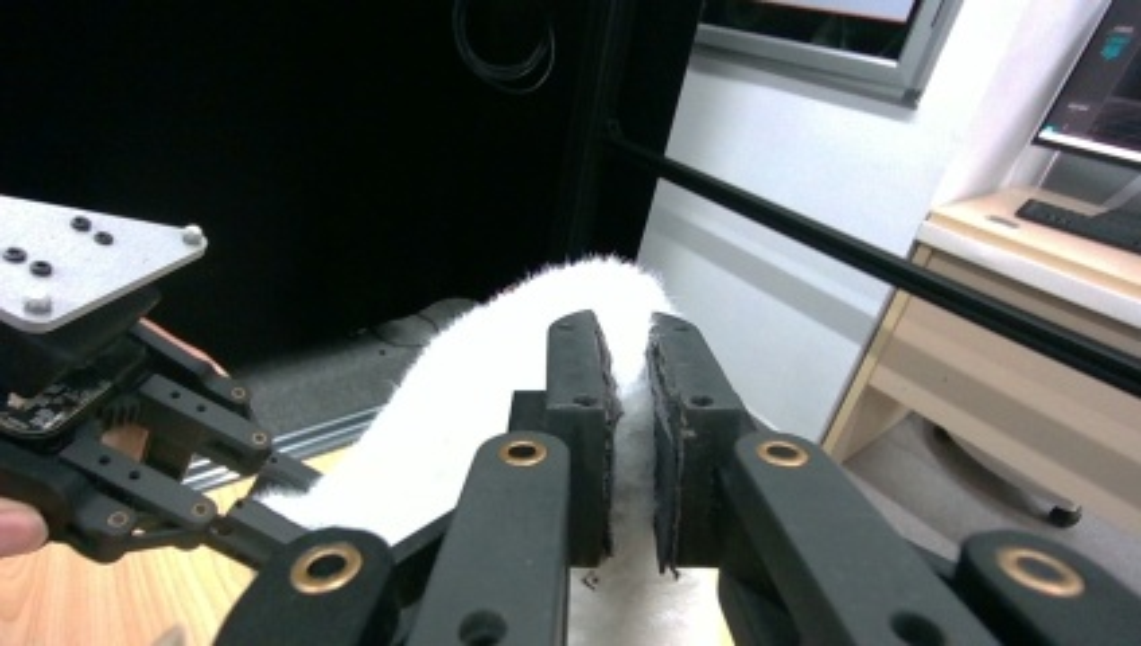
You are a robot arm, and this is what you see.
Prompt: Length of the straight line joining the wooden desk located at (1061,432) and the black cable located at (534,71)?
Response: 1.325 metres.

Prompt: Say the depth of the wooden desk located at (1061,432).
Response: 1.072 metres.

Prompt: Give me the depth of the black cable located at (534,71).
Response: 1.408 metres.

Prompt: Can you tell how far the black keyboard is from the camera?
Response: 1.142 metres.

